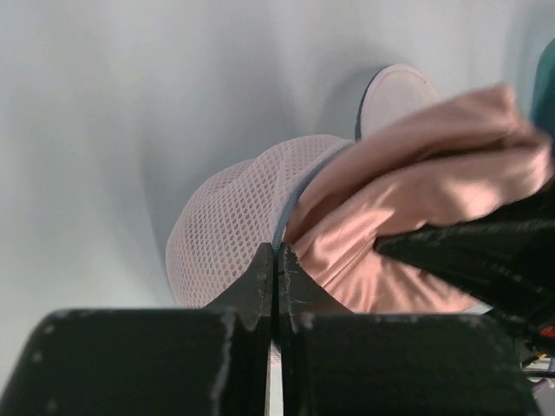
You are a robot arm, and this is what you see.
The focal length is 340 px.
Prompt: how far forward along the gripper's pointing direction is the bra near x=408, y=196 relative to the finger tips
Response: approx. 19 mm

Prompt: The bra near x=408, y=196 sideways from the fingers: how far?
Response: 59 mm right

Prompt: how far do I still have to push forward to be even with the laundry bag near x=221, y=230
Response: approx. 23 mm

